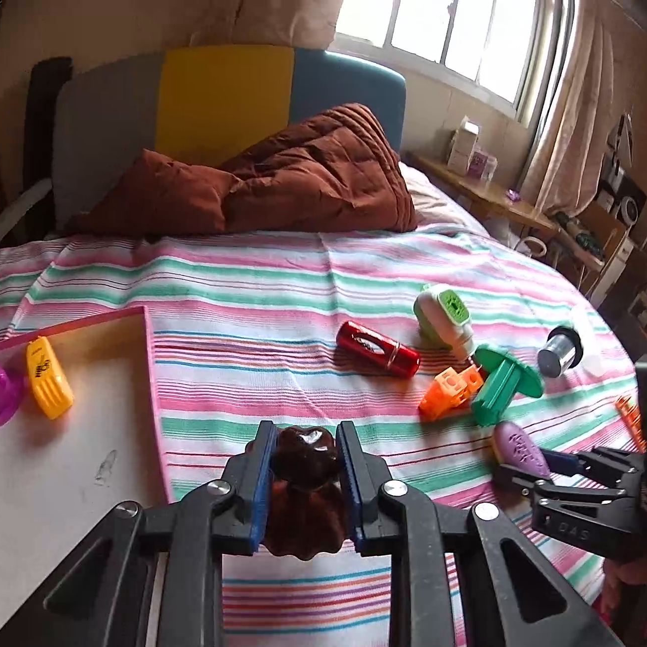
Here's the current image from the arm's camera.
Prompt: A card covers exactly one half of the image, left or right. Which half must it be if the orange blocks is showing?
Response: left

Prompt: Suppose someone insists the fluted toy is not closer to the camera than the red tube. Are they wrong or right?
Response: wrong

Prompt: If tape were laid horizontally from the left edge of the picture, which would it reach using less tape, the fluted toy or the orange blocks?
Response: the fluted toy

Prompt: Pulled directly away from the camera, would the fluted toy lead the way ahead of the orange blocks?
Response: no

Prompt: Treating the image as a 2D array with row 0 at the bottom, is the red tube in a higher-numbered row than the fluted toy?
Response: yes

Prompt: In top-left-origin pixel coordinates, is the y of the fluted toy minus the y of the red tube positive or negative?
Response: positive

